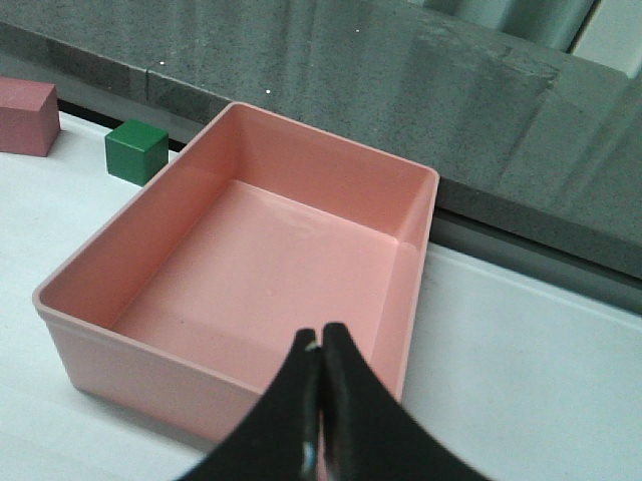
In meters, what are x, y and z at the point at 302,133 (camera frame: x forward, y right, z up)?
(0.534, -0.017, 0.103)

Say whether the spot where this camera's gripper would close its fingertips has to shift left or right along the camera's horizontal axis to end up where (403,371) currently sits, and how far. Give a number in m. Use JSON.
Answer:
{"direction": "right", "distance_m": 0.055}

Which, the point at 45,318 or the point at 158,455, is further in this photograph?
the point at 158,455

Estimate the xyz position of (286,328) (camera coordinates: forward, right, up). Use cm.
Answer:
(45.1, -2.9, -9.1)

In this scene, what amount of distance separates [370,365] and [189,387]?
0.18 m

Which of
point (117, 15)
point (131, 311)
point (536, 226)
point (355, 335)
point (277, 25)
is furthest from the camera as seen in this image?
point (277, 25)

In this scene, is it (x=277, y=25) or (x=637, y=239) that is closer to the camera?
(x=637, y=239)

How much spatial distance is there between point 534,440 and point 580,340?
0.15 meters

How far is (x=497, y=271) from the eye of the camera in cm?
58.6

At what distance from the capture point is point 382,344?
42.5 cm

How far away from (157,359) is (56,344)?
8.1 centimetres

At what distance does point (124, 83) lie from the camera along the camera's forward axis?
0.58 metres

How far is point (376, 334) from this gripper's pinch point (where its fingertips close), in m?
0.36

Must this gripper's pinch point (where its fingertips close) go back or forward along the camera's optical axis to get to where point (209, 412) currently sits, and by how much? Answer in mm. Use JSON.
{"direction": "forward", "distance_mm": 214}

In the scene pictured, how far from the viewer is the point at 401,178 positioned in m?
0.54

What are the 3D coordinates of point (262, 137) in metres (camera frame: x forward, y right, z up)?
(0.550, -0.062, 0.102)

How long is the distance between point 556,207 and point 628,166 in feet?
0.67

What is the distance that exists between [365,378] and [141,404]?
316mm

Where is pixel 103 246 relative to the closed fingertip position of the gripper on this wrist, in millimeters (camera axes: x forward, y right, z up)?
(248, -160, 19)

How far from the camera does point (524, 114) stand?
28.33 inches

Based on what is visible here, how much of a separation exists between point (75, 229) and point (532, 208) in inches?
18.54

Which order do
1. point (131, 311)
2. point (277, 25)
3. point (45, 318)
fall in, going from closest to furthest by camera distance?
point (45, 318) → point (131, 311) → point (277, 25)

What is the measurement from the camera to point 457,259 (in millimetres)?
585

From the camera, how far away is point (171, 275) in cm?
46.5

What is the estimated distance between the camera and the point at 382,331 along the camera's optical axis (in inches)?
17.70

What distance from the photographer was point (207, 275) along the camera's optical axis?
1.557 feet

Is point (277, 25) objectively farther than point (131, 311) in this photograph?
Yes
